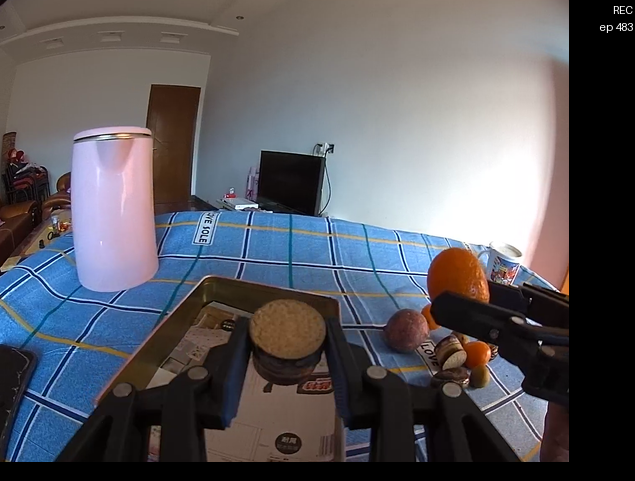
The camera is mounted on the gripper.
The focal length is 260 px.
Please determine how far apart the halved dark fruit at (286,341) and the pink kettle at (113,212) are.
28.5 centimetres

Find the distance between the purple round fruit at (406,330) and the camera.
23.0 centimetres

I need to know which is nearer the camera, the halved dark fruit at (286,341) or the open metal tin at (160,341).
the halved dark fruit

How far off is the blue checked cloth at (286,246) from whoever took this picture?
45.6 centimetres

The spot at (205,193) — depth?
398.6 centimetres

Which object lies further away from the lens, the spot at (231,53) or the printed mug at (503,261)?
the spot at (231,53)

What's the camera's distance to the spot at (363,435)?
14.1 centimetres

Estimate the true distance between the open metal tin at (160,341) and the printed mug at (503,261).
62.7 centimetres

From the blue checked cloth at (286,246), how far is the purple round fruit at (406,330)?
26.9 centimetres

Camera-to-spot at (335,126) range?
175.9 centimetres

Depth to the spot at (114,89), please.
288.2 centimetres

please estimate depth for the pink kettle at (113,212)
27.0 centimetres

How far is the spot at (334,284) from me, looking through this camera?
38.5 centimetres

